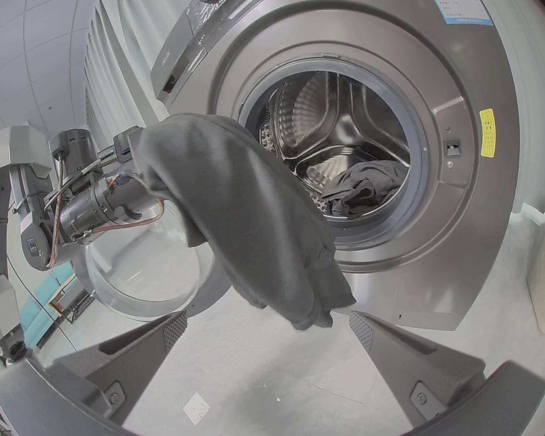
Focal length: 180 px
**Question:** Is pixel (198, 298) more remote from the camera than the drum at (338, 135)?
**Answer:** no

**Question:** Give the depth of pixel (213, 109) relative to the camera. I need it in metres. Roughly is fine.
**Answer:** Roughly 0.30 m from the viewpoint.

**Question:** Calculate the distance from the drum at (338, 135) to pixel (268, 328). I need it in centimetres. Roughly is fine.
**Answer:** Estimated: 68 cm.

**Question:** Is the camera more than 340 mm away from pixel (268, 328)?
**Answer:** yes

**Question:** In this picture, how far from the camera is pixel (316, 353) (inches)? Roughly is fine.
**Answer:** That's 17 in.

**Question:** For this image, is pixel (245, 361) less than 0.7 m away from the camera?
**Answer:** yes

